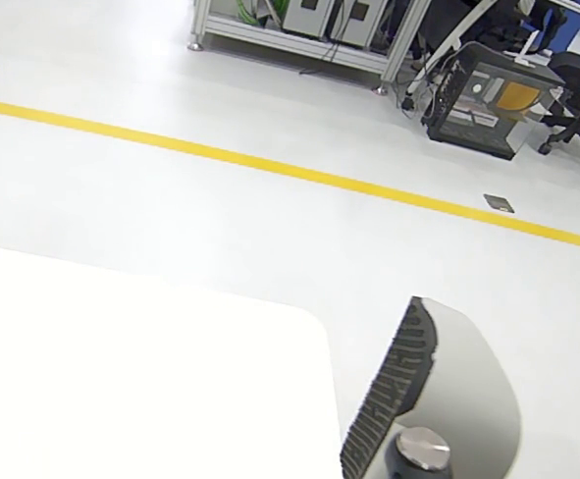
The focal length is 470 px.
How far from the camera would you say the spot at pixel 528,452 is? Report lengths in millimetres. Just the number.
1319
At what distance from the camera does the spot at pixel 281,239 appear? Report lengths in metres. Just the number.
1.681
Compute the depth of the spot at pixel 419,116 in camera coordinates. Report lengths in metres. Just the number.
2.955
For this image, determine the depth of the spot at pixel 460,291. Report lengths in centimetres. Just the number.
177.6
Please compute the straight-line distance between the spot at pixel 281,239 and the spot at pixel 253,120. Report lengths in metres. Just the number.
0.862
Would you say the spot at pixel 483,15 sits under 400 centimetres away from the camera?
yes
